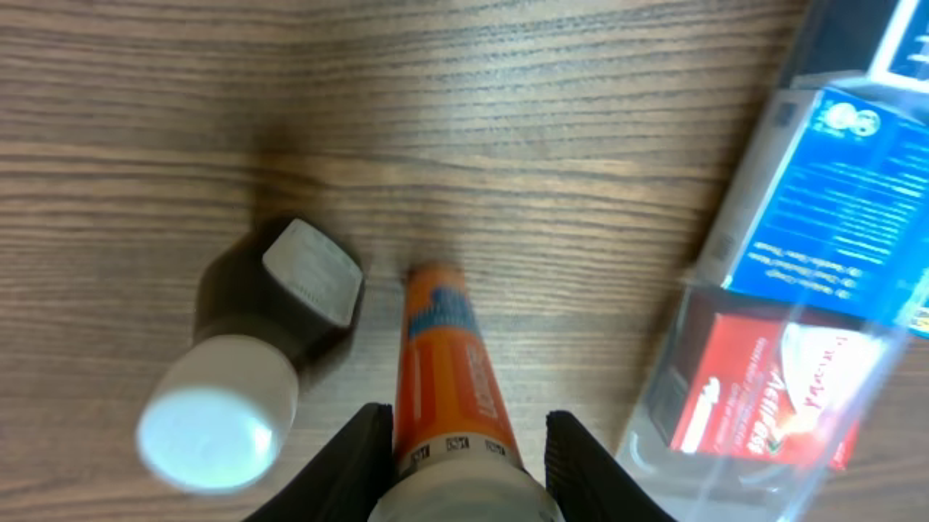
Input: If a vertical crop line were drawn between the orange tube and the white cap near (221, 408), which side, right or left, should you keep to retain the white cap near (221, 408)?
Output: left
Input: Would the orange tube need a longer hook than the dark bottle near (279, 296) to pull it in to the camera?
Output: no
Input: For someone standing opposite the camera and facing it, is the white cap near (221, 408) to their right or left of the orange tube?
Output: right
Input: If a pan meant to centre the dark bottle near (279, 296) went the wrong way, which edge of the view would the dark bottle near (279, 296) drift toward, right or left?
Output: left
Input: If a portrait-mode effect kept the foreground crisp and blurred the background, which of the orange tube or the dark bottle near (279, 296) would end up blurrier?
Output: the dark bottle
